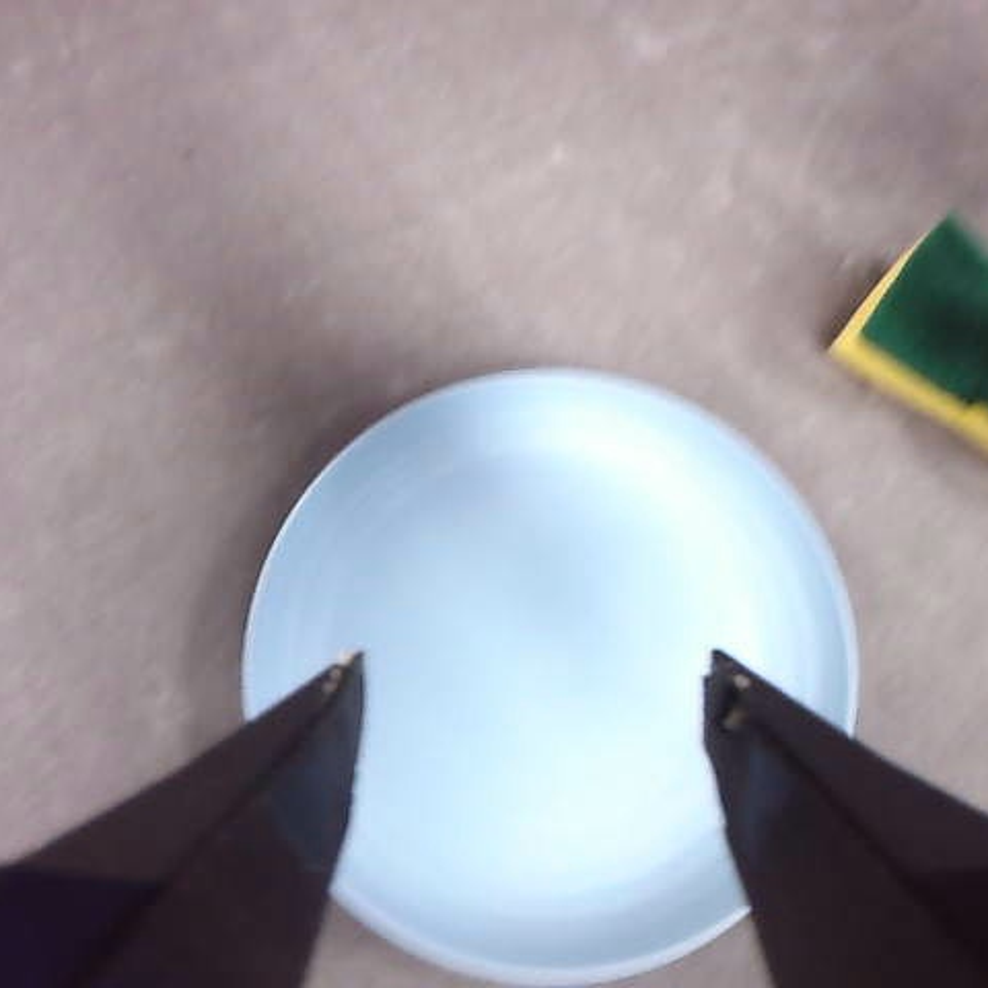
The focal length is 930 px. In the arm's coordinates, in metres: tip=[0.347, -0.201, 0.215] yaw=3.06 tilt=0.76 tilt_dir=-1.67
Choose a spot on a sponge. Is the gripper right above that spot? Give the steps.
Sponge: pixel (945, 338)
Spot straight below the gripper: (530, 803)
Offset right in the image ≈ 0.159 m
Offset up in the image ≈ 0.167 m
Image right, in the arm's axes = (cos(yaw), sin(yaw)) = (cos(3.06), sin(3.06)) = (-0.997, 0.082)
Image up, in the arm's axes = (-sin(yaw), cos(yaw)) = (-0.082, -0.997)
Move = offset right × image right + offset up × image up = 0.159 × (-0.997, 0.082) + 0.167 × (-0.082, -0.997) = (-0.172, -0.153) m
Target = tip + move = (0.347, -0.201) + (-0.172, -0.153) = (0.175, -0.354) m
Length of the move = √((-0.172)² + (-0.153)²) = 0.230 m
Lined up (within 0.02 m)? 0.230 ≥ 0.02, so no
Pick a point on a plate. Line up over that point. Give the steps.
Plate: pixel (540, 544)
Spot straight below the gripper: (530, 803)
Offset right in the image ≈ 0.004 m
Offset up in the image ≈ 0.091 m
Image right, in the arm's axes = (cos(yaw), sin(yaw)) = (cos(3.06), sin(3.06)) = (-0.997, 0.082)
Image up, in the arm's axes = (-sin(yaw), cos(yaw)) = (-0.082, -0.997)
Move = offset right × image right + offset up × image up = 0.004 × (-0.997, 0.082) + 0.091 × (-0.082, -0.997) = (-0.011, -0.090) m
Target = tip + move = (0.347, -0.201) + (-0.011, -0.090) = (0.336, -0.291) m
Length of the move = √((-0.011)² + (-0.090)²) = 0.091 m
Already lined up (within 0.02 m)? 0.091 ≥ 0.02, so no
